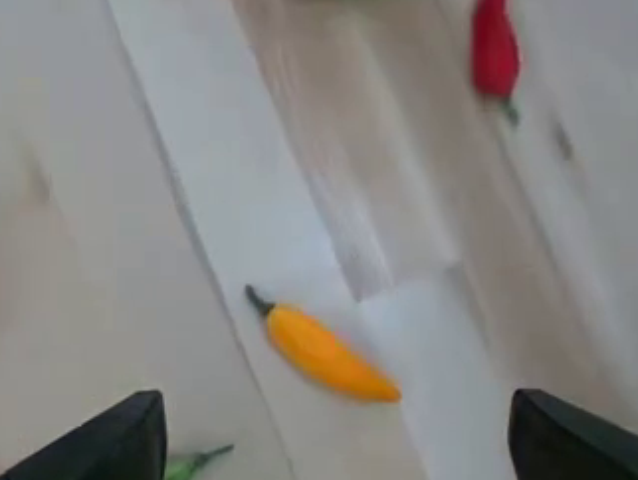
1. From what the wrist cam shows, up or down to be dead-on the red chili near (x=494, y=42)?
Up.
2. The gripper needs to line up with the red chili near (x=494, y=42); what side-to-side move does that take (cm)?
Right by 7.1 centimeters.
3. What is the remaining forward travel for the fingers to reach the red chili near (x=494, y=42) (cm)?
16.8 centimeters.
